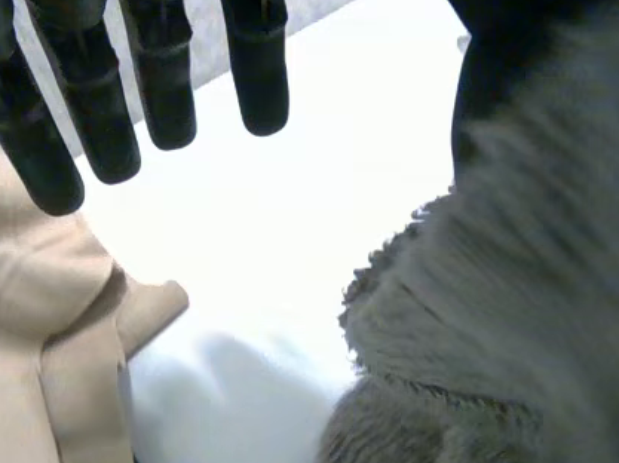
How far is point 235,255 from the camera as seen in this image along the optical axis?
11.08 inches

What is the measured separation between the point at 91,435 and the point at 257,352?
6.7 centimetres

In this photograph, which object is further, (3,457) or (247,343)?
(247,343)

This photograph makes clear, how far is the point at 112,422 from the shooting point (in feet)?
0.576

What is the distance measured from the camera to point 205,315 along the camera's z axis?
9.64 inches

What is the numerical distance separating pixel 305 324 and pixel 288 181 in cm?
13.1

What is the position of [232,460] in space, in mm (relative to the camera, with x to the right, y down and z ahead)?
(-24, 71, 173)

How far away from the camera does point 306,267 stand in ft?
0.829

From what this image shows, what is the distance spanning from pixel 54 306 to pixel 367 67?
32.8 centimetres

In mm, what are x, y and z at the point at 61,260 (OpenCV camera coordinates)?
(-108, 12, 244)

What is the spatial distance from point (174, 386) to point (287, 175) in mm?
163

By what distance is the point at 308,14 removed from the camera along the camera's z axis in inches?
28.11

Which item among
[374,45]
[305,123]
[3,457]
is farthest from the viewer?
[374,45]

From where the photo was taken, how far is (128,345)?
0.231 metres

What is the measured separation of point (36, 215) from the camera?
27.7cm

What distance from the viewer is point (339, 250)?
25.6 centimetres

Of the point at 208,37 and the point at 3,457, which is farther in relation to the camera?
the point at 208,37

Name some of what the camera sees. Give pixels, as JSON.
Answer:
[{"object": "towel", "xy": [557, 370]}]
